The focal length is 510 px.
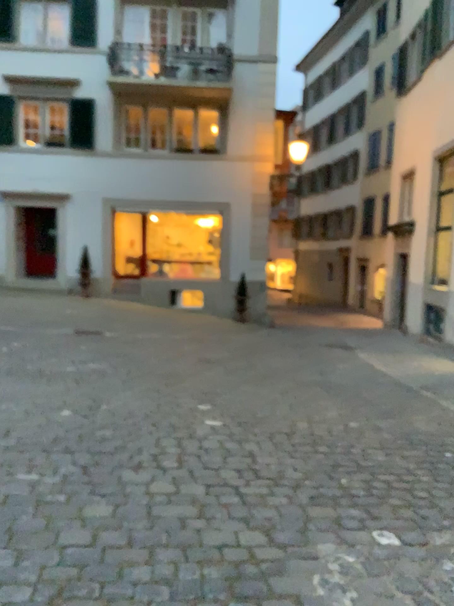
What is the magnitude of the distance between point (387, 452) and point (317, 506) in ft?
4.34

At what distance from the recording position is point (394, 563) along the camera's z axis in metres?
2.38

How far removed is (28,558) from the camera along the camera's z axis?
2148 mm

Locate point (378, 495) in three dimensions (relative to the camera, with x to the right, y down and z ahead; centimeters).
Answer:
(93, 122, 312)

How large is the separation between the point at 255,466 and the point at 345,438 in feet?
3.77

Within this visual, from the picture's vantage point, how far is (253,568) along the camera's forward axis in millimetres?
2203

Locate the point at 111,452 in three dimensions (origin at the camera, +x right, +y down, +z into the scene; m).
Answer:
(-0.77, 1.04, 3.40)

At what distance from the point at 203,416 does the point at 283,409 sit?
0.88 meters

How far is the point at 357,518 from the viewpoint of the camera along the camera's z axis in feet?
9.08

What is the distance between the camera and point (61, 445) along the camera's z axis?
11.3 feet

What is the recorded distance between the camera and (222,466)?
11.0ft

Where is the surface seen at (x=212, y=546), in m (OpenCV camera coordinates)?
(-0.06, 1.15, 2.34)

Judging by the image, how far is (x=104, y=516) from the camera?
253cm

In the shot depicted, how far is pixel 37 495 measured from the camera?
2.70 m

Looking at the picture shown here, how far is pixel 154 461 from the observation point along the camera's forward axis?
3309 millimetres
